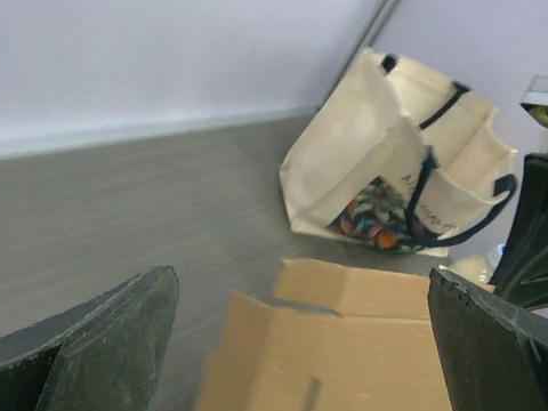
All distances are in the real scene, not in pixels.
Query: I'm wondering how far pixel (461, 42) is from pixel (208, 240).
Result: about 57.0 cm
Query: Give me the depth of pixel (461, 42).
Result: about 79.0 cm
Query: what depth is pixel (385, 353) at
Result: about 27.4 cm
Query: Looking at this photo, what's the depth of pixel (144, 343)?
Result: about 12.0 cm
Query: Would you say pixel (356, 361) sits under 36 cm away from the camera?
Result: yes
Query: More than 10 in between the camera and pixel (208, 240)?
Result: yes
